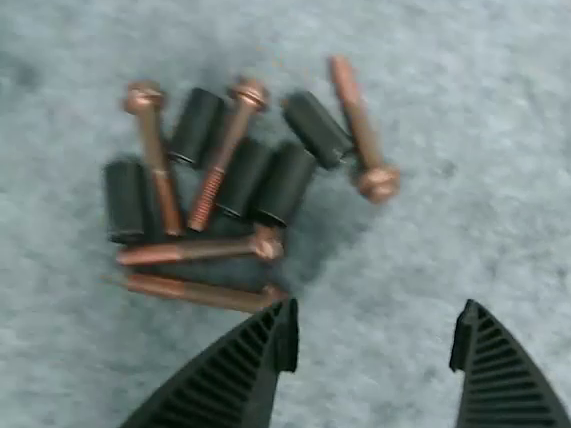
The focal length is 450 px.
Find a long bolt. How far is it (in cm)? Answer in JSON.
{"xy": [263, 244], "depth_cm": 18.9}
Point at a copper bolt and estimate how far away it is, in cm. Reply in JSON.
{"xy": [378, 181], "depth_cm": 19.2}
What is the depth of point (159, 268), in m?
0.202
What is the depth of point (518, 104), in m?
0.213
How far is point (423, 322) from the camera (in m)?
0.191
